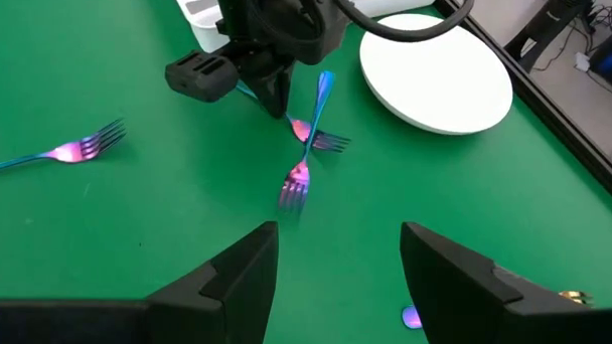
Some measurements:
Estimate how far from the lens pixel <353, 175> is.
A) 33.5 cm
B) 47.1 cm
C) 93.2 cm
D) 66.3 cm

A

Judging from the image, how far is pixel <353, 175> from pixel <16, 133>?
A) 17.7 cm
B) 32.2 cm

B

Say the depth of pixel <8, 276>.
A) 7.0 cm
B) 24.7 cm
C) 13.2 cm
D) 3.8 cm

B

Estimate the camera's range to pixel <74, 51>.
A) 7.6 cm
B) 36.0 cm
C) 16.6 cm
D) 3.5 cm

B

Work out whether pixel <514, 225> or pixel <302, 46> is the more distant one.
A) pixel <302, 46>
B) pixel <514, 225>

B

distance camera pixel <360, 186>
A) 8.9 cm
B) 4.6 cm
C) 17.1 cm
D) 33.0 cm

D

